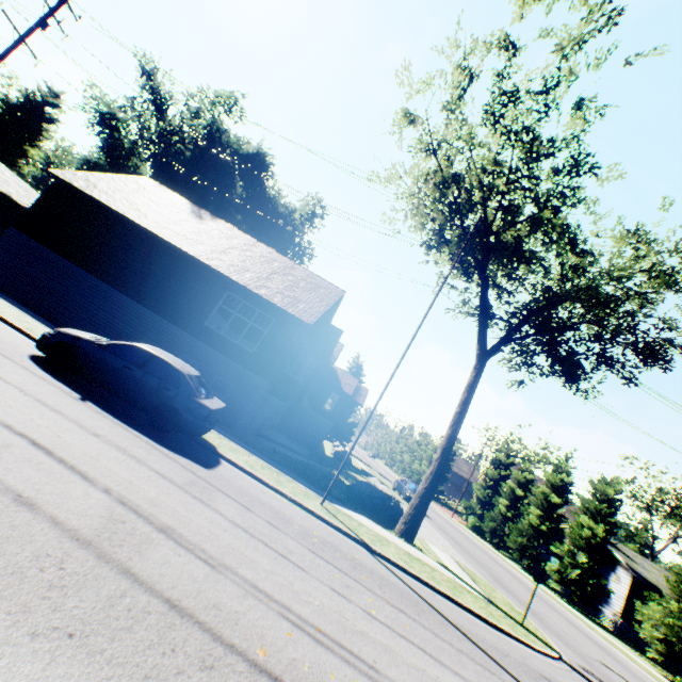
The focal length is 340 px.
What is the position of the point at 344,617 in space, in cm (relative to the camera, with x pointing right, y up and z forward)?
(6, -422, 521)

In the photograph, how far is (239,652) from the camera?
3398 millimetres

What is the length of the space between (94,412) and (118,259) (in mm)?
13095

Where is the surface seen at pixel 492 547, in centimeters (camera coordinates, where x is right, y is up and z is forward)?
(1630, -2213, 3659)

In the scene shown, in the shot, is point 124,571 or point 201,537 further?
point 201,537

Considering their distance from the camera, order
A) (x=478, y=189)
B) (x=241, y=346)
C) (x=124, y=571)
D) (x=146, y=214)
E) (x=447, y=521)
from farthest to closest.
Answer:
(x=447, y=521) → (x=146, y=214) → (x=241, y=346) → (x=478, y=189) → (x=124, y=571)

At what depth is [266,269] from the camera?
20.3 meters

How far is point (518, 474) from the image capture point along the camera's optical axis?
3928cm

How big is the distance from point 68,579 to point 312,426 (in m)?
33.3

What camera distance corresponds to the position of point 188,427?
28.7 ft

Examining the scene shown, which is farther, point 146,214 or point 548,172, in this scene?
point 146,214

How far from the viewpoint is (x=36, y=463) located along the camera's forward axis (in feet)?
14.6

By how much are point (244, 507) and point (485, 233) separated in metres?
16.8

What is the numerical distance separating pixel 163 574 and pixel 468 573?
1406 cm

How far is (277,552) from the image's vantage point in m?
5.99

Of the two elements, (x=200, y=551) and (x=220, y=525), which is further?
(x=220, y=525)

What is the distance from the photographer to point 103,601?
121 inches

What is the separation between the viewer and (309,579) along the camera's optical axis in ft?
18.8

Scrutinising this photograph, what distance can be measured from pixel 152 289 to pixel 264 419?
11.9 m

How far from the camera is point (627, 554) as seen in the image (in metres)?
29.6

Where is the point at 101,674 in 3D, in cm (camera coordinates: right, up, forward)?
(-175, -244, 249)

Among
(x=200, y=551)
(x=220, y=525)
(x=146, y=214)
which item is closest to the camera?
(x=200, y=551)

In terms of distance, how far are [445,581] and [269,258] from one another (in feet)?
61.6
